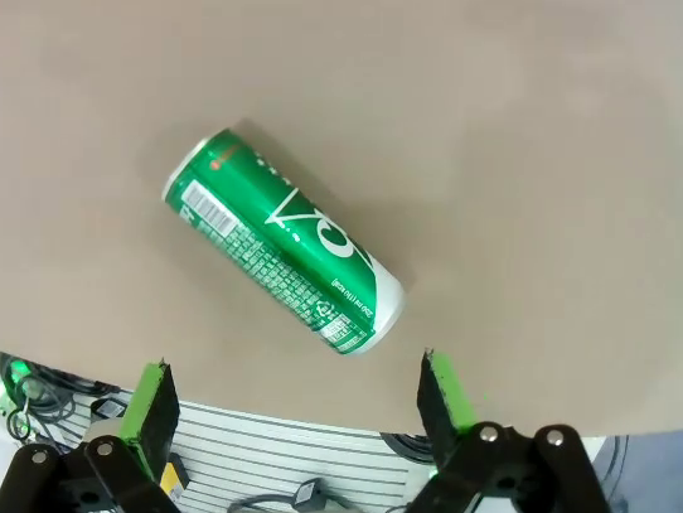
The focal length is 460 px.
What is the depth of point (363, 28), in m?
0.219
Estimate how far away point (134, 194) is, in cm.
29.8
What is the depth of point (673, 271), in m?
0.210
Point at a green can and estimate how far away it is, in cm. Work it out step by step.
Pixel: (224, 189)
Opposite edges: (187, 156), (387, 330)
Apparent size = sqrt((387 - 187)^2 + (330 - 156)^2) = 265 px
Real size: about 13.4 cm
Distance = focal length * real size / apparent size = 460 * 13.4 / 265 = 23.3 cm
